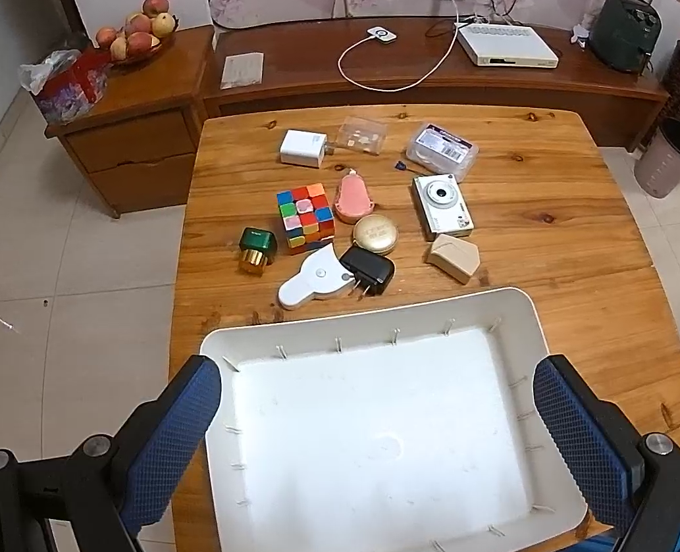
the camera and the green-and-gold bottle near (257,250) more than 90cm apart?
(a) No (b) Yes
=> (a)
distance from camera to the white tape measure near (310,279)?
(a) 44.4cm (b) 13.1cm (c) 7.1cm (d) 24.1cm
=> (a)
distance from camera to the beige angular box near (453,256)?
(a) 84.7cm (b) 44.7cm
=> (b)
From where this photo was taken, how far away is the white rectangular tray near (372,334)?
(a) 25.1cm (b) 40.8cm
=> (b)
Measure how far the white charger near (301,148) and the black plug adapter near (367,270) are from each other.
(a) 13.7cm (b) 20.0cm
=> (b)
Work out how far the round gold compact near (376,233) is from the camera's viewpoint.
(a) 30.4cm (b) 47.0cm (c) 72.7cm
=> (b)
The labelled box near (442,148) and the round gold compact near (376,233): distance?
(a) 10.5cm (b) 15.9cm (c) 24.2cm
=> (b)
